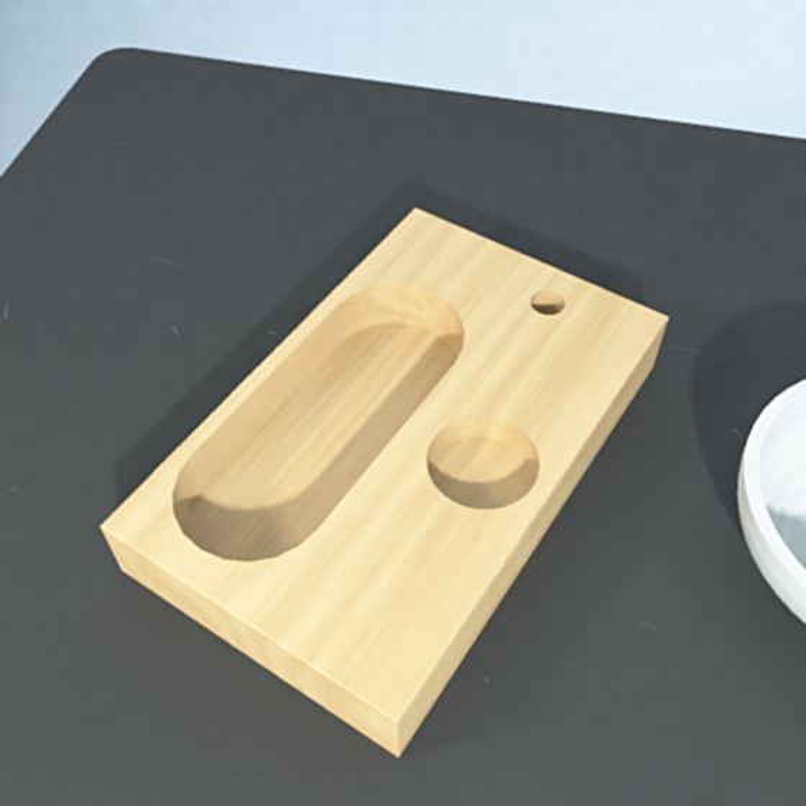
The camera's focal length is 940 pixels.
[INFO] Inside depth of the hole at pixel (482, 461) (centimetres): 1
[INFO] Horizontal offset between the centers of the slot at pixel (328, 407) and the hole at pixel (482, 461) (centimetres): 5
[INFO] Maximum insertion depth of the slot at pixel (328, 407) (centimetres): 2
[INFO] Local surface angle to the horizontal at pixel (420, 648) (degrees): 0
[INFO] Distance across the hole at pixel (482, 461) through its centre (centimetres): 4
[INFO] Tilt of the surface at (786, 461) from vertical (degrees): 36
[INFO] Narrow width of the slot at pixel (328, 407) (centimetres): 5
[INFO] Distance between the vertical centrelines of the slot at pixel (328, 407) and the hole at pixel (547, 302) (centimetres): 9
